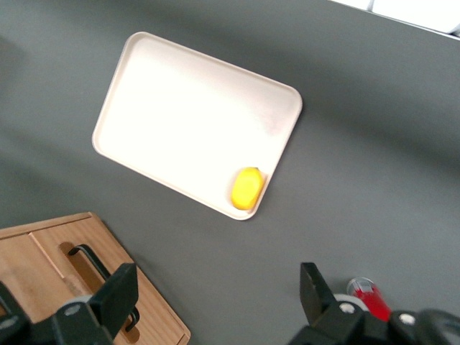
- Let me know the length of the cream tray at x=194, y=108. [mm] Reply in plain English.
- From one end to the other, the cream tray at x=194, y=108 is roughly 385mm.
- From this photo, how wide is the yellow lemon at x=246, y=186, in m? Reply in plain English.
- The yellow lemon at x=246, y=186 is roughly 0.051m across.
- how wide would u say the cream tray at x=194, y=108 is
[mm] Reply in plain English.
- The width across the cream tray at x=194, y=108 works out to 271mm.
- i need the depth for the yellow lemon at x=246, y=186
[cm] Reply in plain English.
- The range from the camera to the yellow lemon at x=246, y=186 is 49.6cm.
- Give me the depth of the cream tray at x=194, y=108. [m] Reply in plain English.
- Looking through the camera, the cream tray at x=194, y=108 is about 0.552m away.
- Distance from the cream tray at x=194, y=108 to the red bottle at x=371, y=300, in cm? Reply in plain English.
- The straight-line distance between the red bottle at x=371, y=300 and the cream tray at x=194, y=108 is 45.9cm.
